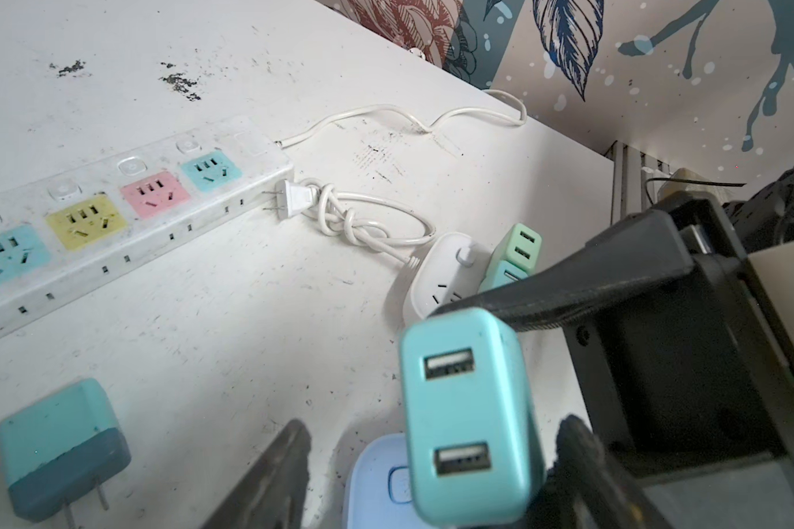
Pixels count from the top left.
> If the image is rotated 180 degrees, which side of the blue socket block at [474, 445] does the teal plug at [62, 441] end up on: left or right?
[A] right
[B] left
A
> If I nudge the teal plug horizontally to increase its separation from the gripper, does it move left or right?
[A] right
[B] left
B
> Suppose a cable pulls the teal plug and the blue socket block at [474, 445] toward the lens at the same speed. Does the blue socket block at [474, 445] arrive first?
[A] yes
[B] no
A
